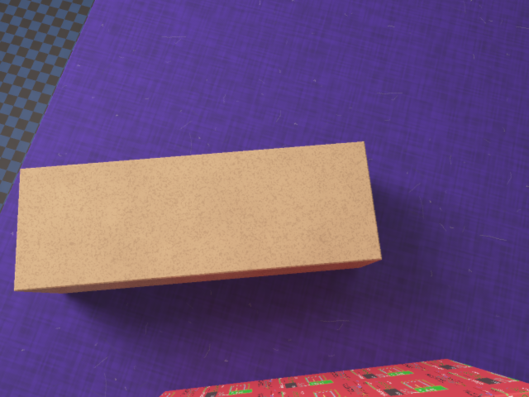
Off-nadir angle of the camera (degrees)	14
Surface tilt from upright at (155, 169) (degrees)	90
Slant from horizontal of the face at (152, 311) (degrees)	0
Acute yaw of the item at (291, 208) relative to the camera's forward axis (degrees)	84
